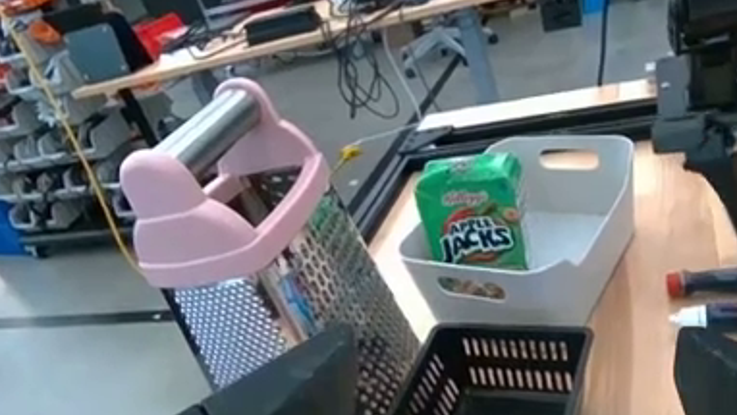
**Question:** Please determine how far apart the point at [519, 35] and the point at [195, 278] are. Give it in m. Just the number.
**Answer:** 3.92

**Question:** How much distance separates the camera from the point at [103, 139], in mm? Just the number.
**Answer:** 2909

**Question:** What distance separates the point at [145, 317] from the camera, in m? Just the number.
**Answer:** 2.52

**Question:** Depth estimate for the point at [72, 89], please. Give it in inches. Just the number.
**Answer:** 106

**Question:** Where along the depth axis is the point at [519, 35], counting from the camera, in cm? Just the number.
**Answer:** 393

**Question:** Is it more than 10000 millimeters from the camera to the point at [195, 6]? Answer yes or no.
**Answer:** no

